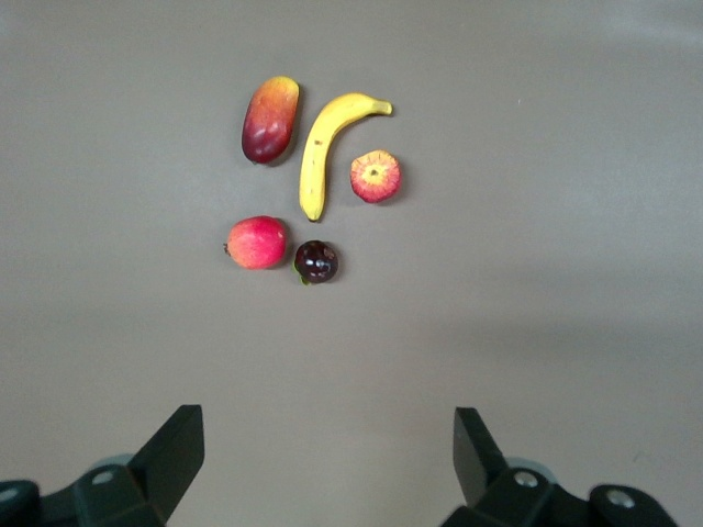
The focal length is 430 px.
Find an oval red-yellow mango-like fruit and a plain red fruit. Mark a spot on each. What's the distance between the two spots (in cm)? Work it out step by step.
Oval red-yellow mango-like fruit: at (267, 131), depth: about 56.3 cm
Plain red fruit: at (255, 246), depth: about 57.1 cm
Gap in the image plane: about 15.3 cm
Depth gap = 57.1 - 56.3 = 0.8 cm
Total distance = sqrt(gap in the image plane^2 + depth gap^2) = sqrt(15.3^2 + 0.8^2) = 15.3 cm
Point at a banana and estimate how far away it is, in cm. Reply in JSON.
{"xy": [347, 109], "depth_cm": 56.8}
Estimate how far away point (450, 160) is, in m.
0.589
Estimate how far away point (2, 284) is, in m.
0.685
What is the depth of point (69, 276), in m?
0.671
